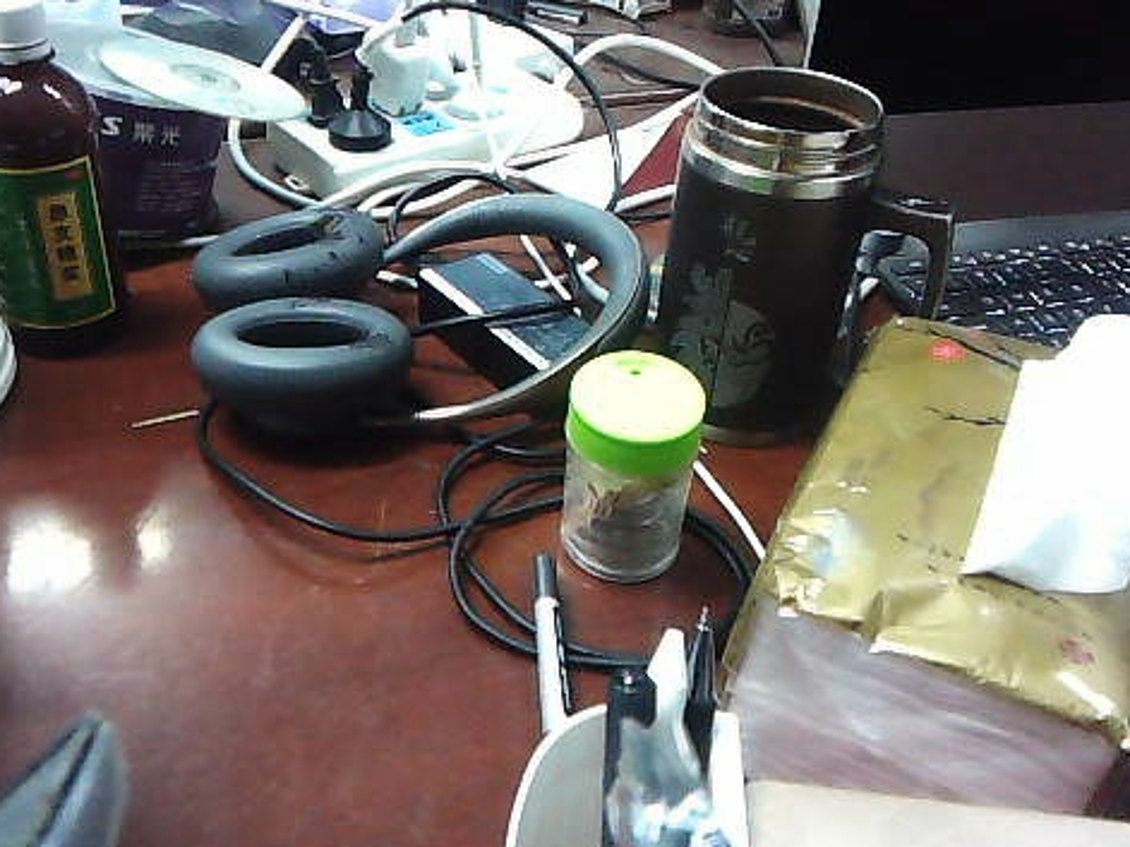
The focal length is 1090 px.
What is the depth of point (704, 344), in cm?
49.1
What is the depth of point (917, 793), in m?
0.320
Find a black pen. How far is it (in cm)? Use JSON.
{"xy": [548, 596], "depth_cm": 40.5}
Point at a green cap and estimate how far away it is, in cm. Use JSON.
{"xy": [636, 404], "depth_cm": 40.3}
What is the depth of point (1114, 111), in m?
0.537
